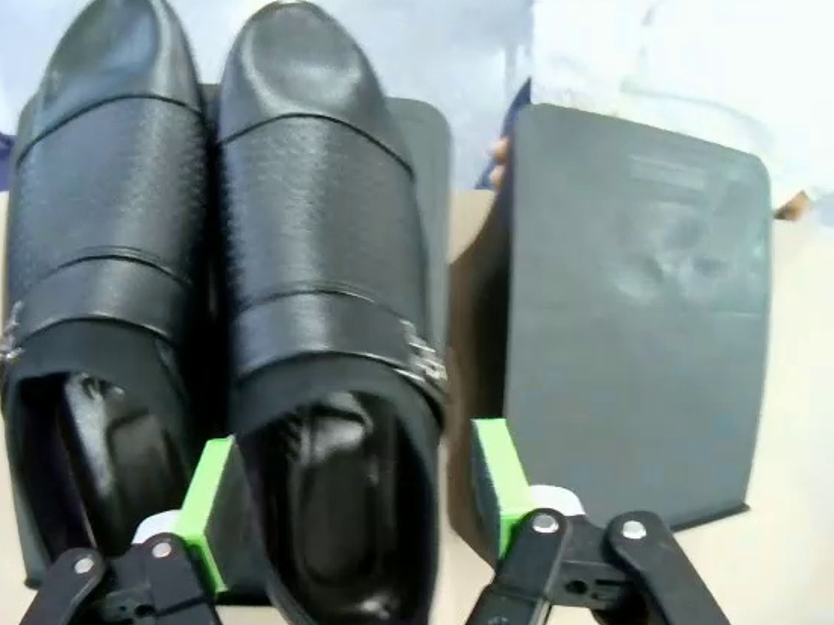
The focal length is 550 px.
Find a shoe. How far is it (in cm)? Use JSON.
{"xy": [337, 376], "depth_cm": 15.3}
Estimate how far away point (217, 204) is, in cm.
20.0
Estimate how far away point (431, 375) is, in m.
0.168
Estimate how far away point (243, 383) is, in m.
0.160
